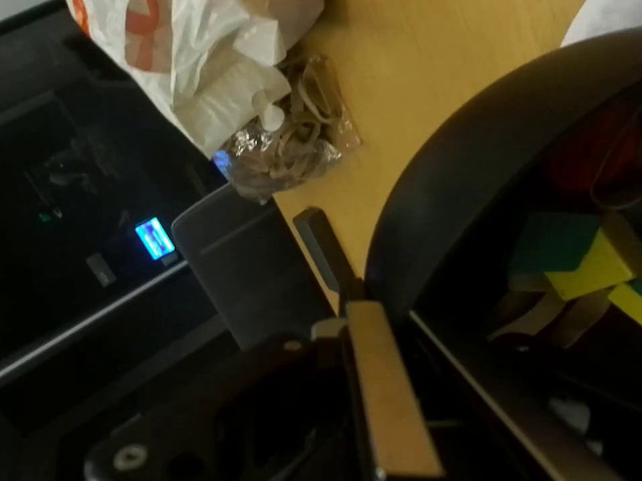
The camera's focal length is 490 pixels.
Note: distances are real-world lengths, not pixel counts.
Euclidean distance pixel 45,281 to pixel 261,308 ... 1.63 m
d(pixel 118,210, pixel 314,99) ... 2.18 m
pixel 45,281 depth estimate ... 2.31 m
